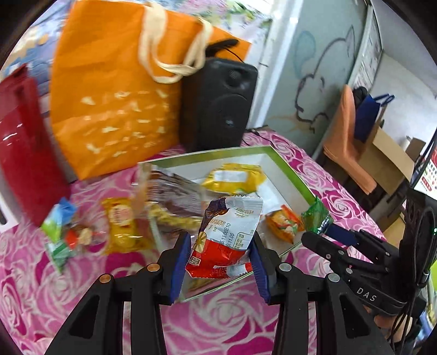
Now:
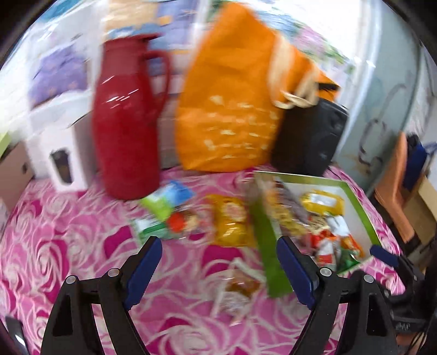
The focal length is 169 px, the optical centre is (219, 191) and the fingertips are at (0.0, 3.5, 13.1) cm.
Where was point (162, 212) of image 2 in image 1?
[54, 234]
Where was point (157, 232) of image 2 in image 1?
[62, 252]
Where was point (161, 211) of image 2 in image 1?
[53, 233]
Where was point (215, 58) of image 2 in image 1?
[70, 62]
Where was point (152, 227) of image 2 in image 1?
[58, 248]
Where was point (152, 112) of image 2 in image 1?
[33, 138]
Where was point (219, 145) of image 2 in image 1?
[104, 145]
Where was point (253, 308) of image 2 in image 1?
[161, 316]
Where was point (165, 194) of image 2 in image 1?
[54, 216]
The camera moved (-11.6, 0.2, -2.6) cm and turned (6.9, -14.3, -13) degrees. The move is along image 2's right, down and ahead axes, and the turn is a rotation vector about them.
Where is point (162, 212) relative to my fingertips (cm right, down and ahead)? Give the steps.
Same point in image 1: (54, 234)
Lens distortion: too large to triangulate
Depth by eye ≈ 20.8 cm
Right of the camera ≈ -7.3 cm
Down from the camera ≈ 2.6 cm
Offset = (right, down, depth) - fingertips = (-7.3, 2.6, 20.8) - (0.0, 3.5, 13.1) = (-7.3, -0.9, 7.7) cm
Would the fingertips close on that exact spot? no
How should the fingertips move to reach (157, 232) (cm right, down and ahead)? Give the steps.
Same point in image 1: (62, 252)
Lens distortion: too large to triangulate
Depth by eye ≈ 22.7 cm
Right of the camera ≈ -9.0 cm
Down from the camera ≈ 5.9 cm
Offset = (right, down, depth) - fingertips = (-9.0, 5.9, 22.7) - (0.0, 3.5, 13.1) = (-9.0, 2.4, 9.6) cm
Would the fingertips close on that exact spot? no
